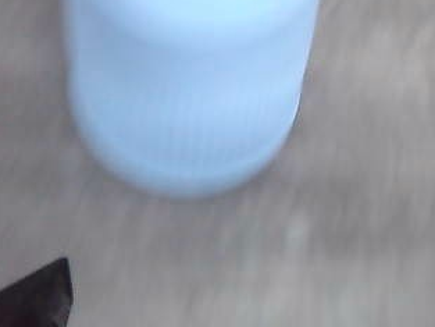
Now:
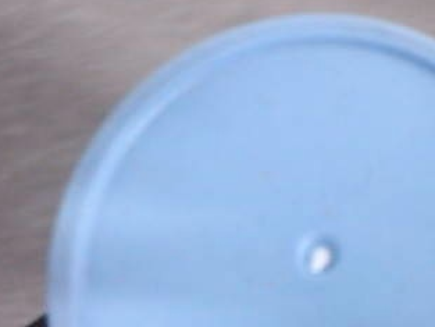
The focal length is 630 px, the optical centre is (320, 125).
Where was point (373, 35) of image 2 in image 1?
moved
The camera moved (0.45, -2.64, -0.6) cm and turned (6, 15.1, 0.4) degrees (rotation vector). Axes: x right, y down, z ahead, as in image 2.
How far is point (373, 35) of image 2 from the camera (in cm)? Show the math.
In image 1: it moved, so can't triangulate
Depth by eye ~ 7.8 cm
